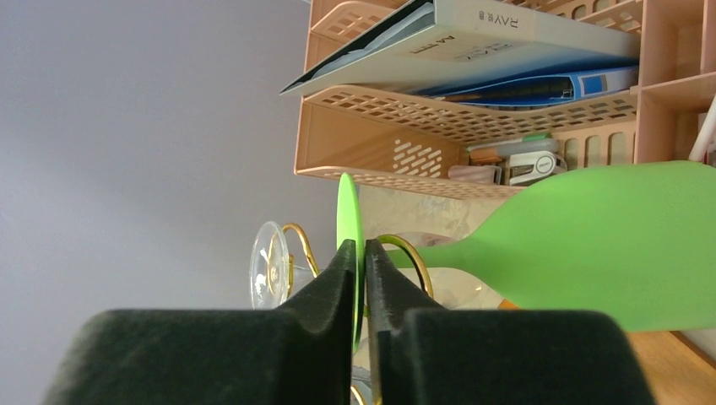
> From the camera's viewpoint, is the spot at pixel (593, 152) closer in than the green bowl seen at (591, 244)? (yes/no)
no
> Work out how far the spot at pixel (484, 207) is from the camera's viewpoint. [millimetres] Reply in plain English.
The spot at pixel (484, 207) lies at roughly 522 mm from the camera.
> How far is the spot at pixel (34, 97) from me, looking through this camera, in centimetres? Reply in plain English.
The z-distance from the camera to the spot at pixel (34, 97) is 51.9 cm.
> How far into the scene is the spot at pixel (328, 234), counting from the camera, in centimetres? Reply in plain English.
The spot at pixel (328, 234) appears at a camera distance of 80.1 cm.
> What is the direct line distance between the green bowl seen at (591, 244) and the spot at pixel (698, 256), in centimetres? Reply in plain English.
The segment joining the green bowl seen at (591, 244) and the spot at pixel (698, 256) has a length of 3.8 cm.
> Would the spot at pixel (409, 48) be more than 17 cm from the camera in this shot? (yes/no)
yes
